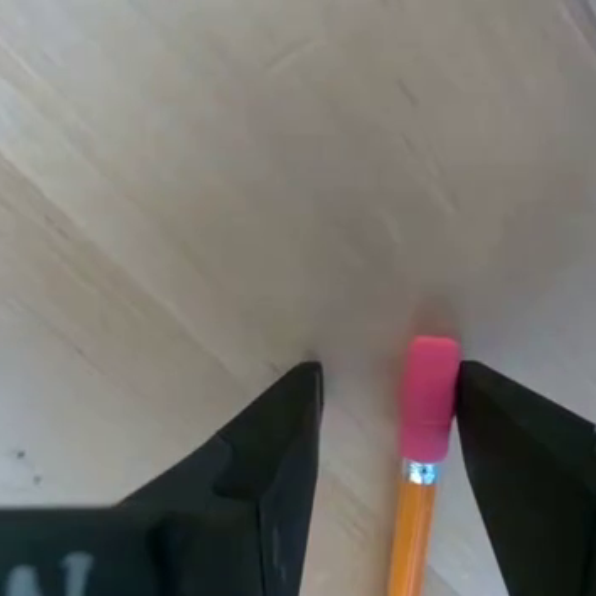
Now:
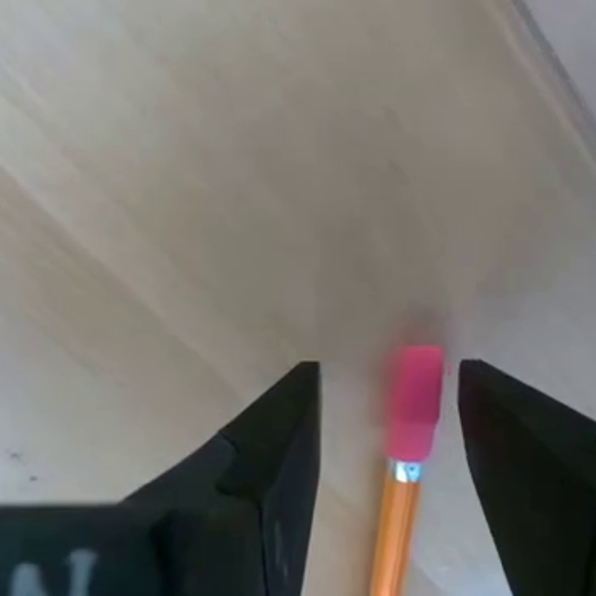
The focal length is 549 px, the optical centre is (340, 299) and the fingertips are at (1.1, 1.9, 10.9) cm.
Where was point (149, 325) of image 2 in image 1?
[154, 318]
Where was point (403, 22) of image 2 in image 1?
out of view
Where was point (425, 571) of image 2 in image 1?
[444, 577]
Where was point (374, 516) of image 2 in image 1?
[390, 518]
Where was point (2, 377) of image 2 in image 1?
[4, 373]
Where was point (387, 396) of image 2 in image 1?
[400, 391]
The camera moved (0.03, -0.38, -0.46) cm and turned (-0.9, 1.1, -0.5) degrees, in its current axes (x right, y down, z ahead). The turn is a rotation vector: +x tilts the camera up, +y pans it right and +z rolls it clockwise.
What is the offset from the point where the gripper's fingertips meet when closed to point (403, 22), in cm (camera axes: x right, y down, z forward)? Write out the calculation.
Match in image 1: out of view, so can't triangulate
Estimated depth ≈ 9.4 cm
Right of the camera = (x - centre x) · depth / focal length = (403 - 340) · 9.4 / 549 = 1.1 cm
Down from the camera = (y - centre y) · depth / focal length = (22 - 299) · 9.4 / 549 = -4.7 cm
Offset = (right, down, depth) - fingertips = (1.1, -4.7, 9.4) - (1.1, 1.9, 10.9) = (0.0, -6.6, -1.5) cm
If I closed now, would that point be between the fingertips? no
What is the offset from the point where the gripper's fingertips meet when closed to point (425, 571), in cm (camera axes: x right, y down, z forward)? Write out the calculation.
Match in image 1: (444, 577)
Lens distortion: small
With the camera's turn undone = (444, 577) rotated by (0.9, -1.1, 0.5) degrees = (430, 566)
Disparity in x = 430 - 425 = 5 px, too small to triangulate
Estimated depth ≈ 14.6 cm
Right of the camera = (x - centre x) · depth / focal length = (425 - 340) · 14.6 / 549 = 2.3 cm
Down from the camera = (y - centre y) · depth / focal length = (571 - 299) · 14.6 / 549 = 7.2 cm
Offset = (right, down, depth) - fingertips = (2.3, 7.2, 14.6) - (1.1, 1.9, 10.9) = (1.2, 5.3, 3.7) cm
If I closed now, would that point be between the fingertips? no
